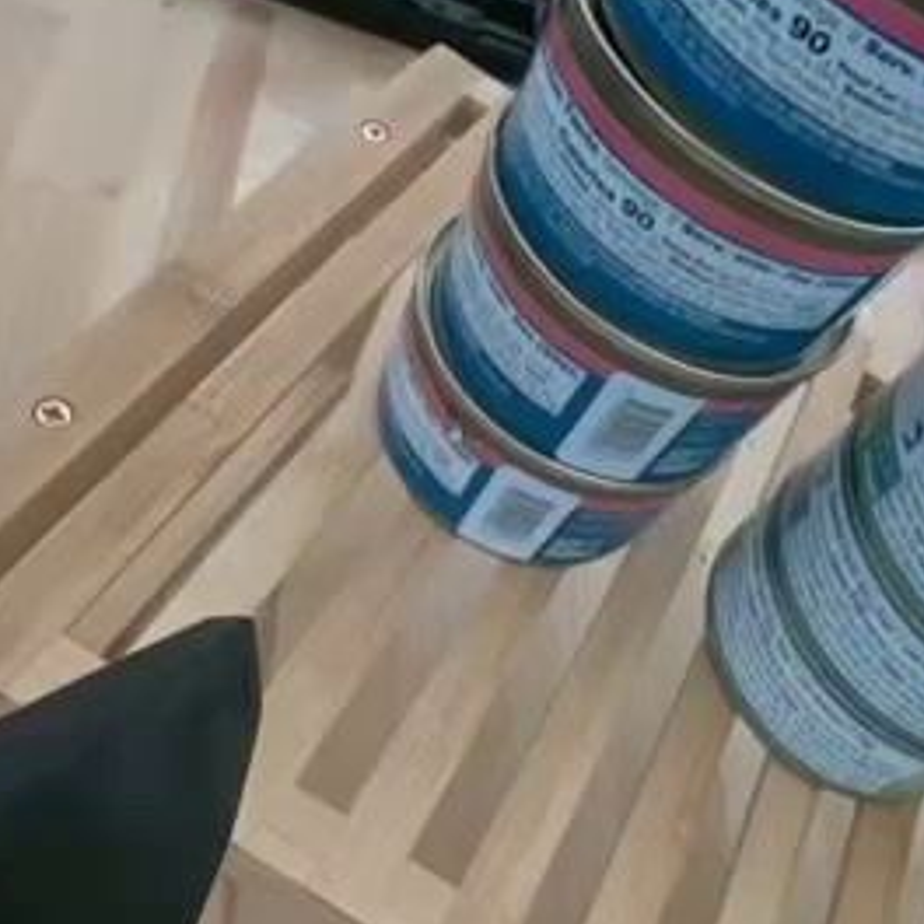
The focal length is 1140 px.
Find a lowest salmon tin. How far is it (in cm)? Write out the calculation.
Pixel: (523, 505)
Opposite edges: (402, 331), (595, 553)
Size in the image = sqrt((595 - 402)^2 + (553 - 331)^2) = 294 px
True size: about 6.7 cm
Depth = focal length * true size / size in the image = 1140 * 6.7 / 294 = 26.0 cm
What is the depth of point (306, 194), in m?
0.31
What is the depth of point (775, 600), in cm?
25.9
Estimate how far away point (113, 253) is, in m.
0.47
